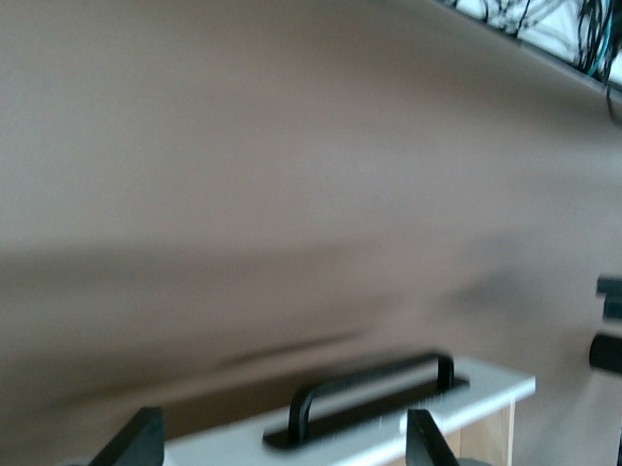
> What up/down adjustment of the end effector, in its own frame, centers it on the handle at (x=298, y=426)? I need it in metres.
Down by 0.059m
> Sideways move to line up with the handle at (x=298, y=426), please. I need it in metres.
Right by 0.001m
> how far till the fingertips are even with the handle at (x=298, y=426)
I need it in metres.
Approx. 0.108m
